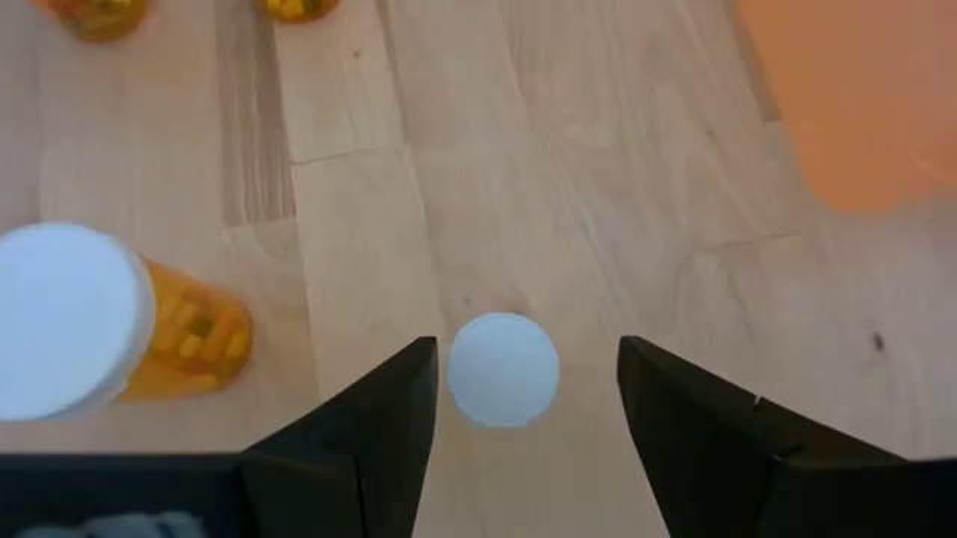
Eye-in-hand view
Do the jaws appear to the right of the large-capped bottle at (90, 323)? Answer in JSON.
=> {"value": true}
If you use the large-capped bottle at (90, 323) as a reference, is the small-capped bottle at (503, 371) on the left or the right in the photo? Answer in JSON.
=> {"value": "right"}
